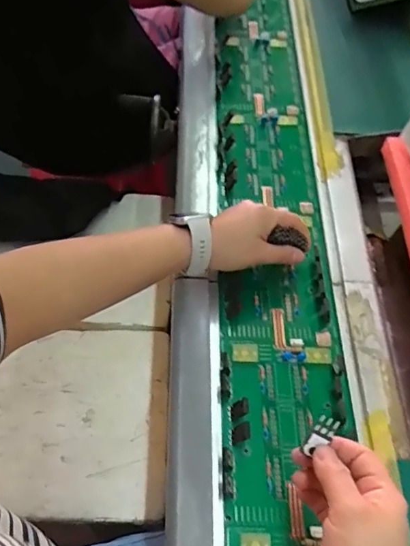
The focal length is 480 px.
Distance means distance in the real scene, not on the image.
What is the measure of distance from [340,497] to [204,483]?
0.485 ft

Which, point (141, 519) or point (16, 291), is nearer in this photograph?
point (16, 291)

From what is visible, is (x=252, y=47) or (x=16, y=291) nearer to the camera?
(x=16, y=291)

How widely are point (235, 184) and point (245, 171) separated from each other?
3.9 centimetres

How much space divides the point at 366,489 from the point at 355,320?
8.59 inches

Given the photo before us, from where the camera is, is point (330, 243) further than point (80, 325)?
No

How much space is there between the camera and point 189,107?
69.6cm

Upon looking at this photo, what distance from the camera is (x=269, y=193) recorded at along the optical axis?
62.3cm

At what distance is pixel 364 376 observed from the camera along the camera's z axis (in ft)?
1.55

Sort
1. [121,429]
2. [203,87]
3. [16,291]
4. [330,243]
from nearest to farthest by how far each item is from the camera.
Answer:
[16,291]
[330,243]
[121,429]
[203,87]

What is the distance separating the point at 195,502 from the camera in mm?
406

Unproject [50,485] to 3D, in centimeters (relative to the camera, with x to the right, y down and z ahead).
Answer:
(-20.0, 27.8, 58.9)

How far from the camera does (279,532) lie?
0.39 m

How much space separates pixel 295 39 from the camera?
81.1 centimetres

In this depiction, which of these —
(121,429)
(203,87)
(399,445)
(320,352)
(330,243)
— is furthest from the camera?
(203,87)

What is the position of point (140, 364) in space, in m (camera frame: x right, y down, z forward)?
(-0.097, 0.138, 0.705)

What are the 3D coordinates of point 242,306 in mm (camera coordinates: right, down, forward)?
(39, 37, 520)

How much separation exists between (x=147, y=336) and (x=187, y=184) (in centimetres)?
25.7

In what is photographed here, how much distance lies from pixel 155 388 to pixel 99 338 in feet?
0.40

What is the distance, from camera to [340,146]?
0.66 metres

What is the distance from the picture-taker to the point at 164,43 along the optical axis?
38.99 inches

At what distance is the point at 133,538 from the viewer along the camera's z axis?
563 millimetres

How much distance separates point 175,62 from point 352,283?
0.64 metres
